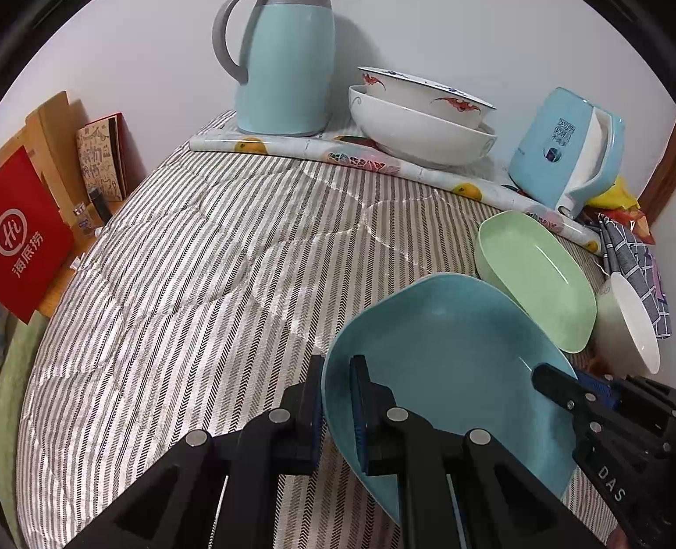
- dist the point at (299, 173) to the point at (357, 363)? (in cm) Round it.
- Just about 21 cm.
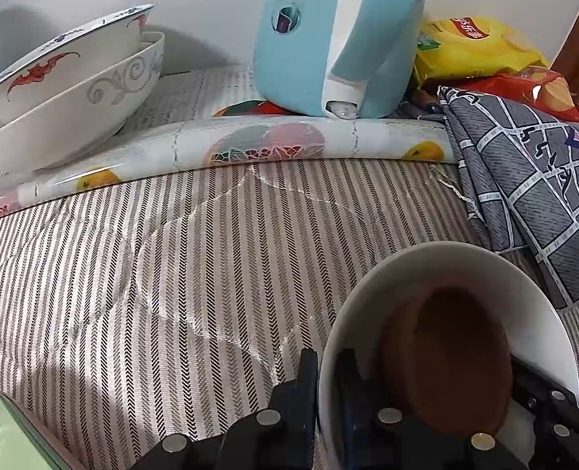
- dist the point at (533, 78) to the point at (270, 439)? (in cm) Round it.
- Just about 38 cm.
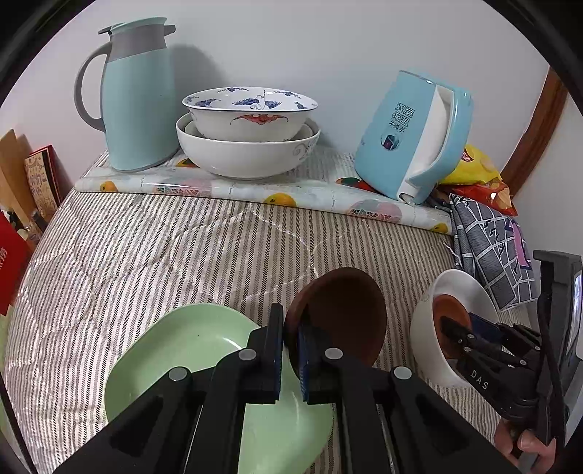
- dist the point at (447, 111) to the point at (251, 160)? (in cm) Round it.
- Just about 25 cm.
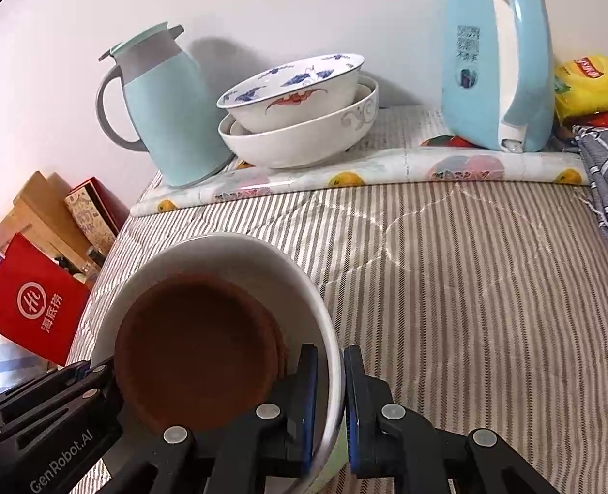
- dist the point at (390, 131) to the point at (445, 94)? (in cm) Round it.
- Just about 9 cm.
